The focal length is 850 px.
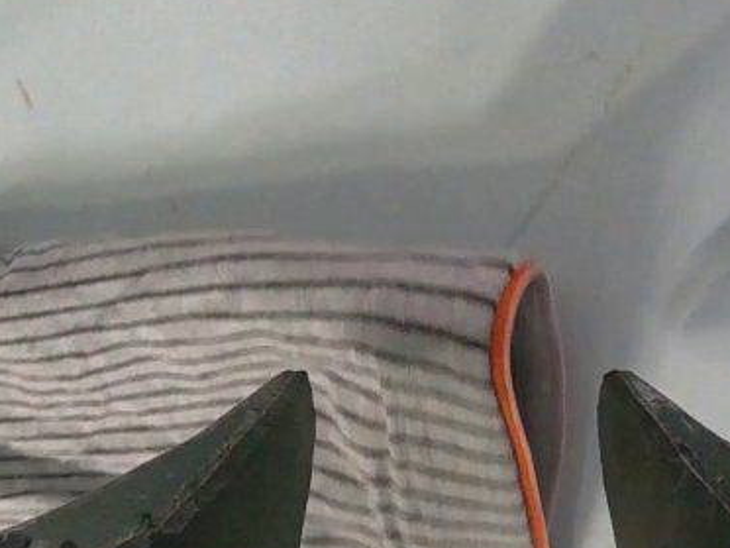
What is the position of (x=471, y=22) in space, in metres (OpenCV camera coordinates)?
(0.019, -0.045, 0.151)

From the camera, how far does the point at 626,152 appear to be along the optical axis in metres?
0.144

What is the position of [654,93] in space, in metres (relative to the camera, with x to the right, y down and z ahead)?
(0.049, -0.030, 0.138)

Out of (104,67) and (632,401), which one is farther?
(104,67)

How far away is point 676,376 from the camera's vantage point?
6.03 inches

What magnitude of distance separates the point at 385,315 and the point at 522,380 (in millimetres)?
29

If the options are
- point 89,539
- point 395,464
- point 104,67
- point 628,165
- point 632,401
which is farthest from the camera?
point 104,67

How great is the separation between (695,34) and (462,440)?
8.3 cm

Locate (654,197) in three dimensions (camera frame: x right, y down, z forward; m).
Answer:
(0.051, -0.013, 0.144)

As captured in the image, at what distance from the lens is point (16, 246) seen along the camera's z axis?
0.790ft

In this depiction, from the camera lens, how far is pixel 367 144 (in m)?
0.171

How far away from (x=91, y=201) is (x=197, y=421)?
2.39 inches

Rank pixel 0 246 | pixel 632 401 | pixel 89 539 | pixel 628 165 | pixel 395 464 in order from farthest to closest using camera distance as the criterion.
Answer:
1. pixel 0 246
2. pixel 395 464
3. pixel 628 165
4. pixel 632 401
5. pixel 89 539

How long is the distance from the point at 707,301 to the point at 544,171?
0.038 meters

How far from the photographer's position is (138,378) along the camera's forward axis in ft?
0.691

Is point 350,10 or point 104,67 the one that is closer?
point 350,10

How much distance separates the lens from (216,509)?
0.297 feet

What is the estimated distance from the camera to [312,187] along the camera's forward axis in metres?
0.182

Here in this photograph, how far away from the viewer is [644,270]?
0.490ft

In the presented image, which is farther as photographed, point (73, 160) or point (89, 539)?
point (73, 160)

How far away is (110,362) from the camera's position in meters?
0.212

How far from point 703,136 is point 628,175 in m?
0.015

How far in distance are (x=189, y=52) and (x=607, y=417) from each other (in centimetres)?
11.6
